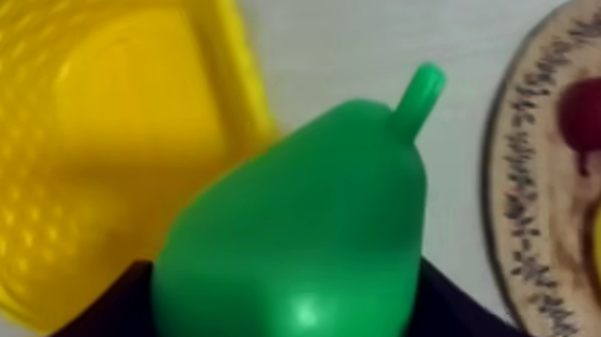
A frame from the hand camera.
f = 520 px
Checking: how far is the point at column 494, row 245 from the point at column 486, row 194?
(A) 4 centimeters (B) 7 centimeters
(A) 4 centimeters
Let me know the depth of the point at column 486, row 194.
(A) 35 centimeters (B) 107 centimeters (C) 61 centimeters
(A) 35 centimeters
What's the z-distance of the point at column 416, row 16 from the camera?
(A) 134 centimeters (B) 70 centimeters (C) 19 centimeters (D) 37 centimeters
(D) 37 centimeters
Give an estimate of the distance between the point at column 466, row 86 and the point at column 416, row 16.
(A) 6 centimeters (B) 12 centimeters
(A) 6 centimeters
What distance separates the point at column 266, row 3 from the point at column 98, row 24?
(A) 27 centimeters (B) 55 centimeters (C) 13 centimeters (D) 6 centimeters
(C) 13 centimeters
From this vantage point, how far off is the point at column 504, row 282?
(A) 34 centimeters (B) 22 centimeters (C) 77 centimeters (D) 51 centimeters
(A) 34 centimeters
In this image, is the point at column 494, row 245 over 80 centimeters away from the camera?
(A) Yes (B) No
(B) No
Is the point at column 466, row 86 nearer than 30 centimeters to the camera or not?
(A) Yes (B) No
(B) No
